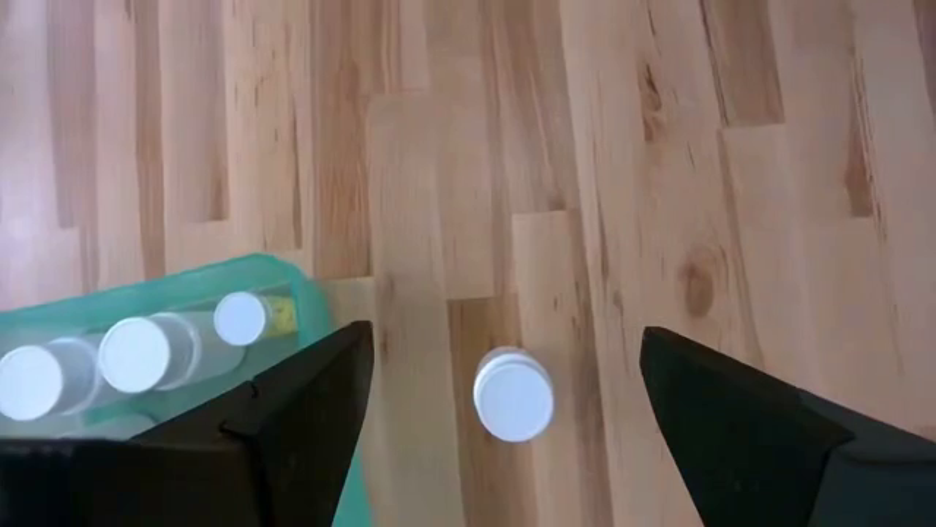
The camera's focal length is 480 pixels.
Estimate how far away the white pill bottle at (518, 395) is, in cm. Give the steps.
True span: about 3.8 cm
Edge pixels: (473, 395), (553, 395)
Apparent span = 553 - 473 = 80 px
Distance from the camera = focal length * true span / apparent span = 480 * 3.8 / 80 = 22.8 cm
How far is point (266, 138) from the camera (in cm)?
30.9
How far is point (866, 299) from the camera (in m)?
0.288
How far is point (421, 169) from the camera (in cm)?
30.4
